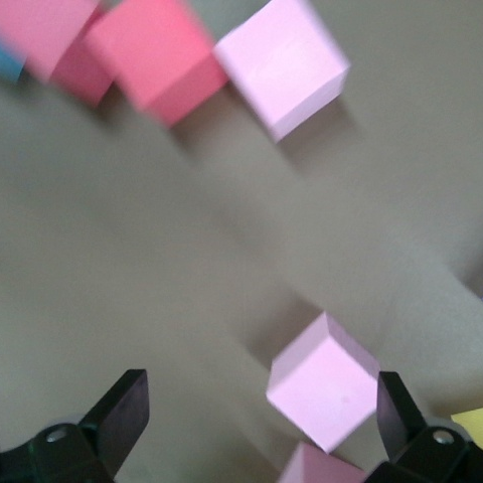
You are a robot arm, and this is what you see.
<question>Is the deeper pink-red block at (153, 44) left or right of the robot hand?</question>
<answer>left</answer>
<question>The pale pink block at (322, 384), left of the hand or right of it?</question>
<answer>right</answer>
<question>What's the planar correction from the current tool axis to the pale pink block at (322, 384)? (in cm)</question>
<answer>right 3 cm; down 4 cm</answer>
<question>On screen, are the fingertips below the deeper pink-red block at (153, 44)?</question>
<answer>yes</answer>
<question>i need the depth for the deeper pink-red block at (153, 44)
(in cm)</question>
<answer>25 cm</answer>
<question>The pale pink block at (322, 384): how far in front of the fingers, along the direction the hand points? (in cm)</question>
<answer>10 cm</answer>
